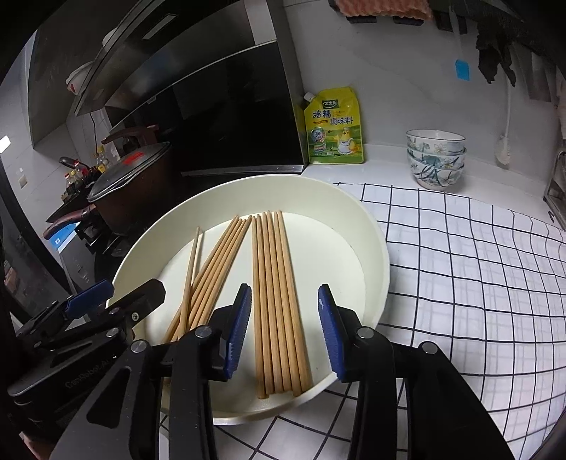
(1) The spot at (237, 254) or the spot at (146, 130): which one is farther away from the camera?
Solution: the spot at (146, 130)
(2) When you look at this picture and think about how far things are from the camera, which would you say is nearer, the spot at (393, 302) or the spot at (300, 398)?
Solution: the spot at (300, 398)
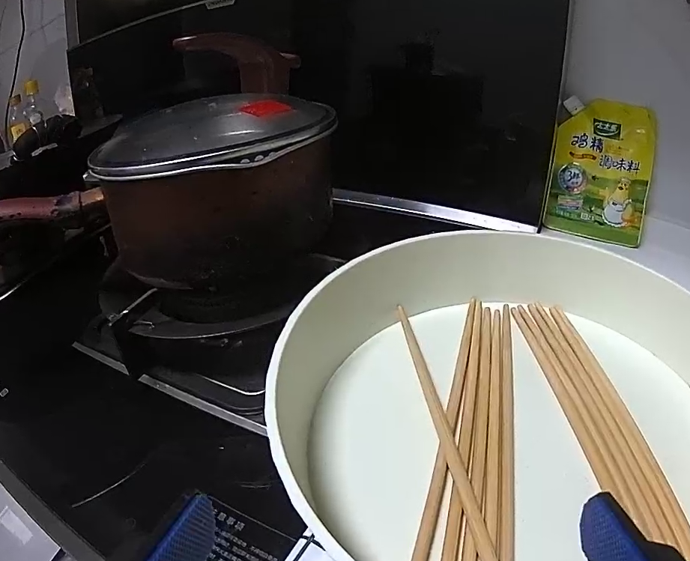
(3) The spot at (357, 381) or the spot at (268, 541): which one is farther away from the camera?
Solution: the spot at (357, 381)
(4) When you look at this picture and think about how far things are from the camera, which would you say is nearer, the spot at (620, 141) or the spot at (340, 520)?
Solution: the spot at (340, 520)
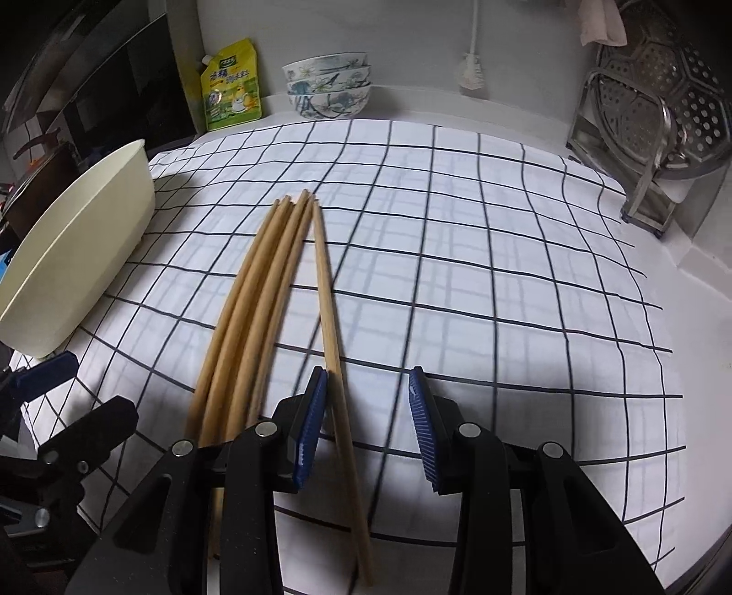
(5) The spot at (403, 90) or the spot at (206, 216): which one is farther away from the camera?
Solution: the spot at (403, 90)
(6) When you look at this picture and think about how far things are from the camera, which would you say is nearer, the spot at (273, 278) or the spot at (227, 129)?
Solution: the spot at (273, 278)
